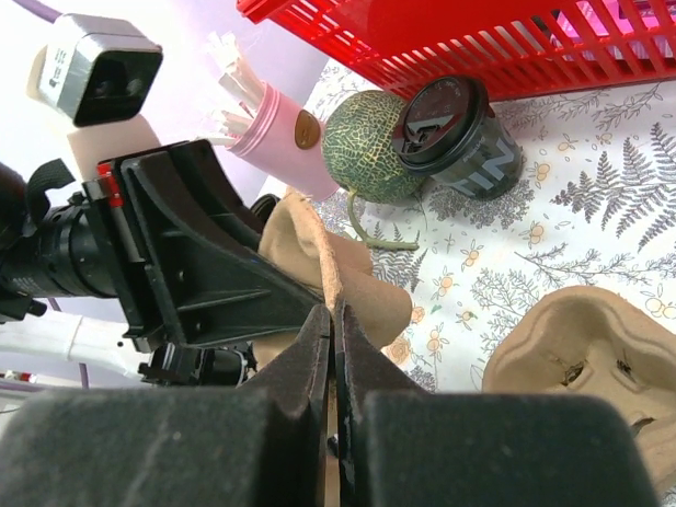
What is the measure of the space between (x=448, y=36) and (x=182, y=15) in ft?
1.822

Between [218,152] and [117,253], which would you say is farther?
[218,152]

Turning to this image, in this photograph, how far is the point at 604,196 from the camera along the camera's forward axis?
0.327 m

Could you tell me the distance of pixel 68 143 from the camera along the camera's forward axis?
0.194 m

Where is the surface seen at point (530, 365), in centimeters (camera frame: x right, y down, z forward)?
(12.1, 7.0, 26.8)

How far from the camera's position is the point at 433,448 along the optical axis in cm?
3.1

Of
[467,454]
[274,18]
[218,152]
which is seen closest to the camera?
[467,454]

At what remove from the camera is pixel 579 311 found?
10.03 inches

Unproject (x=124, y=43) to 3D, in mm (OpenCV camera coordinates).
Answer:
(-94, -93, 189)

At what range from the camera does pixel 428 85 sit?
0.372 metres

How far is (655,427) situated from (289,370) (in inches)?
9.55

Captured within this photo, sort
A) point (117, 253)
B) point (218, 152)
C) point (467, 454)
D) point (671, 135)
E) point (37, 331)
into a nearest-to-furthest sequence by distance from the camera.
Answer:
point (467, 454)
point (117, 253)
point (671, 135)
point (37, 331)
point (218, 152)

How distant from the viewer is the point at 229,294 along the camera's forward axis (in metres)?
0.217

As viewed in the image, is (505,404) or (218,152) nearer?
(505,404)

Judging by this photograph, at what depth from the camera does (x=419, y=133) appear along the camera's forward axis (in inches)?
14.31

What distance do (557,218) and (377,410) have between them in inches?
14.36

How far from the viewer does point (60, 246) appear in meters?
0.229

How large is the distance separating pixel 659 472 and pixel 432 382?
185 millimetres

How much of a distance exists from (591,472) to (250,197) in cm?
88.2

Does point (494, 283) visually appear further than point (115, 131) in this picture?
Yes

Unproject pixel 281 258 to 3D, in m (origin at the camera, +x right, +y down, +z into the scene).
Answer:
(-0.028, 0.003, 0.214)

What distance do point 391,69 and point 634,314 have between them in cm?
33.3

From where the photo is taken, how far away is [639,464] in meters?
0.031
